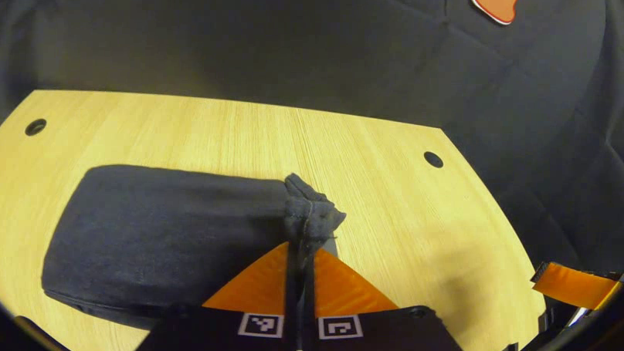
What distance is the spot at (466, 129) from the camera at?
Around 547 millimeters.
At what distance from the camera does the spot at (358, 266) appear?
Somewhere near 274 millimeters.
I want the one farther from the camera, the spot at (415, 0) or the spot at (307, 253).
the spot at (415, 0)
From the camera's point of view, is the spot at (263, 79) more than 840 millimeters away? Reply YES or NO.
NO.
